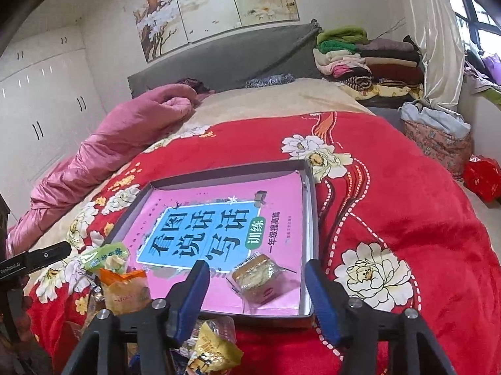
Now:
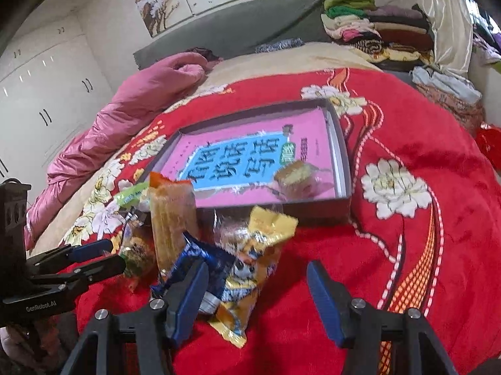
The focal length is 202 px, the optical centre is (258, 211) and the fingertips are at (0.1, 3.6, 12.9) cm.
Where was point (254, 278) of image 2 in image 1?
out of view
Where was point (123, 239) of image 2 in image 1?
[88, 308]
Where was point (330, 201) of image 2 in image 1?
[290, 318]
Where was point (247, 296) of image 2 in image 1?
out of view
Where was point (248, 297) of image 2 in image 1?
out of view
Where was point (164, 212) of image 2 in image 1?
[117, 310]
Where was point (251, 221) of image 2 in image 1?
[199, 338]
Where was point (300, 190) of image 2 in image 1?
[260, 293]
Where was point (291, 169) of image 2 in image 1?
[252, 267]
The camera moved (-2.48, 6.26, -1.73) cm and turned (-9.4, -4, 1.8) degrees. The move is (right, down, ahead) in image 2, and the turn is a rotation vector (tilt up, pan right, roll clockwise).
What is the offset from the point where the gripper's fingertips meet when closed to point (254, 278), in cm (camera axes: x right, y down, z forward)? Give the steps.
In image 1: out of view, so can't triangulate
Depth ≈ 13.6 cm
Right of the camera ≈ -0.3 cm
Down from the camera ≈ 4.7 cm
From the fingertips = (right, down, depth) − fingertips = (-0.3, 4.7, 13.6) − (0.1, 3.6, 12.9) = (-0.4, 1.1, 0.7) cm
Is that point where the fingertips would close? maybe
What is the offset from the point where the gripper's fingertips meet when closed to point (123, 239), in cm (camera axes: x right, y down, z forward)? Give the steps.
In image 1: (88, 308)
Lens distortion: too large to triangulate
Depth ≈ 20.8 cm
Right of the camera ≈ -16.7 cm
Down from the camera ≈ 3.5 cm
From the fingertips = (right, down, depth) − fingertips = (-16.7, 3.5, 20.8) − (0.1, 3.6, 12.9) = (-16.8, -0.1, 7.9) cm
Is that point where the fingertips would close? no
